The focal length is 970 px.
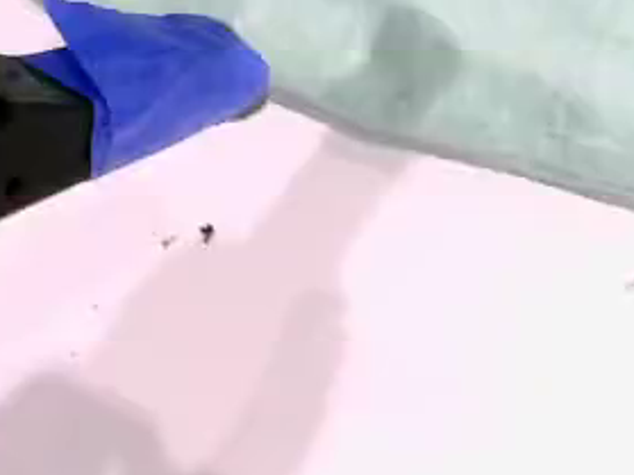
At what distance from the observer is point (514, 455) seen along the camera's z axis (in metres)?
0.140

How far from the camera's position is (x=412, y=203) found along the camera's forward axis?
0.486 feet

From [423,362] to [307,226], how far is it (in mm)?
28

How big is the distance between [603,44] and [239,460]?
87 mm

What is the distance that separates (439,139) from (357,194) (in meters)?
0.016

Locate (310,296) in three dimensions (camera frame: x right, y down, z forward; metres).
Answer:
(-0.001, 0.010, 0.152)

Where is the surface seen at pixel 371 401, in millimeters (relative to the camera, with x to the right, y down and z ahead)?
(8, 25, 147)

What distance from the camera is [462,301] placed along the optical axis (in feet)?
0.473

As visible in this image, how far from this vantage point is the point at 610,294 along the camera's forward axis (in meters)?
0.138

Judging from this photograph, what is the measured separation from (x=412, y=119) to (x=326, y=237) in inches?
0.97

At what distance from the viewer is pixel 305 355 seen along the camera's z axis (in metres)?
0.151

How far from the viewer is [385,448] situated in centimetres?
14.6

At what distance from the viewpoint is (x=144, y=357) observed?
0.521ft

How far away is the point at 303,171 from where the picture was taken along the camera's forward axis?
0.506ft

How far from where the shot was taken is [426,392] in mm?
145

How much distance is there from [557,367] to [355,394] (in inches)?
1.16

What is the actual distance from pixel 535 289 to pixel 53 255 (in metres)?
0.079

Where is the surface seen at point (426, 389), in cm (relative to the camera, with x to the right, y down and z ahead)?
(1.6, 2.3, 14.5)
